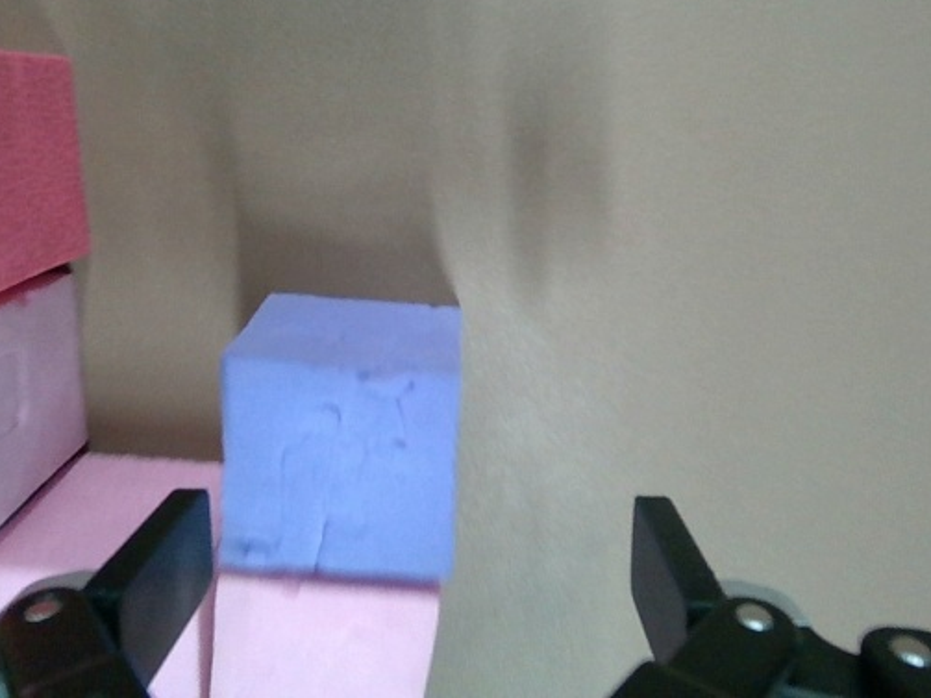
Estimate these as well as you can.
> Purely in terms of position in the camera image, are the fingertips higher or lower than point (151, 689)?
higher
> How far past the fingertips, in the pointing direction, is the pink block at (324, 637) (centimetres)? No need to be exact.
2
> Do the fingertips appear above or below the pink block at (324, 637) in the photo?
above
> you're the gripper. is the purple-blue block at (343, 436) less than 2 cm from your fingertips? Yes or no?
no
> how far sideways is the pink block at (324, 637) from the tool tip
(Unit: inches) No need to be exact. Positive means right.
-1
